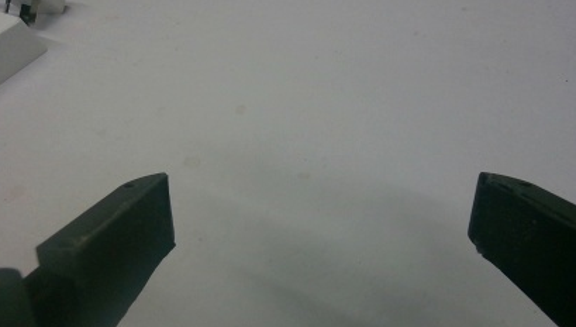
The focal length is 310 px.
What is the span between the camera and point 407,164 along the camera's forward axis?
152 millimetres

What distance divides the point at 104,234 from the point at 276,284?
0.250 feet

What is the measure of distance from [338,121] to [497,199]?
102 millimetres

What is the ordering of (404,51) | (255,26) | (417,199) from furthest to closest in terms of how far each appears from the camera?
(255,26), (404,51), (417,199)

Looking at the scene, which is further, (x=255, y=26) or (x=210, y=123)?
(x=255, y=26)

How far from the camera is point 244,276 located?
0.12m

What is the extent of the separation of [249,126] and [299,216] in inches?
2.42

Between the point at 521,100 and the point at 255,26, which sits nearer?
the point at 521,100

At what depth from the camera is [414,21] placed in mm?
223

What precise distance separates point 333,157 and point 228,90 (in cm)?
8.0

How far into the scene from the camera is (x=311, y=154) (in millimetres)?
158

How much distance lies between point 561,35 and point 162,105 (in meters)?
0.27

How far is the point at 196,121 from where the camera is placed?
0.18 m

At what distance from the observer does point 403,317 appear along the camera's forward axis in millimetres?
112

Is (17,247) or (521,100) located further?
(521,100)

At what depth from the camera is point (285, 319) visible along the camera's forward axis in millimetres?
114

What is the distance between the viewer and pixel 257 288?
12.2 centimetres

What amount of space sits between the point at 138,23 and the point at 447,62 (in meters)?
0.23

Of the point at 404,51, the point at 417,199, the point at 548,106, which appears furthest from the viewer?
the point at 404,51

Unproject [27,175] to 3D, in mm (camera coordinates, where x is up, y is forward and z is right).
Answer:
(-6, 160, -136)

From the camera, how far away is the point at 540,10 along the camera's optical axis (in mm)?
222

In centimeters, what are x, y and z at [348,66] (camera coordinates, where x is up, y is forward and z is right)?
(6.2, 19.7, 3.9)

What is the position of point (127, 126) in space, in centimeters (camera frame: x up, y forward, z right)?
(2.1, 17.6, -9.2)
